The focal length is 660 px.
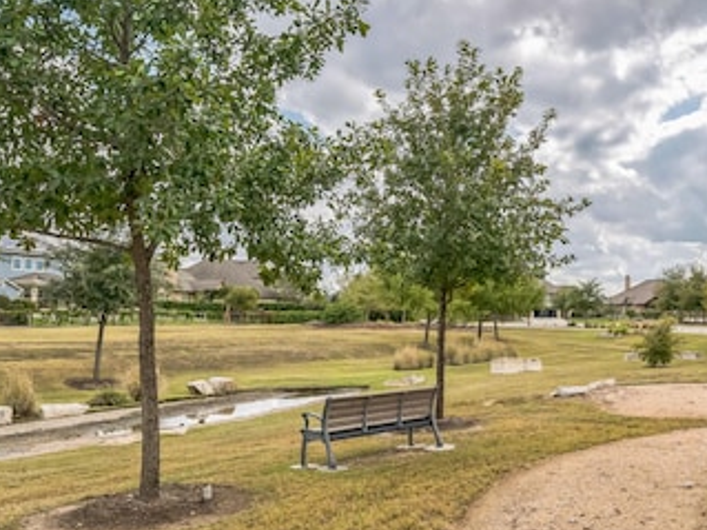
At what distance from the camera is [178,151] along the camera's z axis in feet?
18.9

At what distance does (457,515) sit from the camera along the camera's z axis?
640 cm

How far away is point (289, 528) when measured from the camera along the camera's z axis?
6.22m

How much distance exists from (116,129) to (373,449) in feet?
21.3

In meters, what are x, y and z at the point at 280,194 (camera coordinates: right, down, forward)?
(-0.72, -0.72, 6.99)

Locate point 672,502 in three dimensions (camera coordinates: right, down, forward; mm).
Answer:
(3269, 2430, 6350)

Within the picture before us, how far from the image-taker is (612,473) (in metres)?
7.62

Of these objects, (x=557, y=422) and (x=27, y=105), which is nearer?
(x=27, y=105)

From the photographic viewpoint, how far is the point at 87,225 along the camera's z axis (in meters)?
7.25

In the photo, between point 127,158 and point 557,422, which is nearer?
point 127,158

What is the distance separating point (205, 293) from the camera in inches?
3095

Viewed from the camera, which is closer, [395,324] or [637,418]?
[637,418]

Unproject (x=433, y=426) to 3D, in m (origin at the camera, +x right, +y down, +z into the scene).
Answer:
(1.23, 2.45, 9.81)

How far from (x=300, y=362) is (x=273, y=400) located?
42.3ft

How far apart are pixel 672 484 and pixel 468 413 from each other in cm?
662

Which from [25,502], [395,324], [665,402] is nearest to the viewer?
[25,502]

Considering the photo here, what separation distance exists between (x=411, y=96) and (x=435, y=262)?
292cm

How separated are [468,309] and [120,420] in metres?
18.7

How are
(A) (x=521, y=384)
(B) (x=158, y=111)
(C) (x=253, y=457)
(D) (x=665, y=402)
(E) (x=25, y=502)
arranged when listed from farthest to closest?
(A) (x=521, y=384) > (D) (x=665, y=402) > (C) (x=253, y=457) > (E) (x=25, y=502) > (B) (x=158, y=111)

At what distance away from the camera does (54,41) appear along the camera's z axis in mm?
6627

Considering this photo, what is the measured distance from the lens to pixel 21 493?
28.9 ft

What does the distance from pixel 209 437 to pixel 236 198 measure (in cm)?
863

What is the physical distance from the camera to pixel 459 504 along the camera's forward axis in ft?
22.1
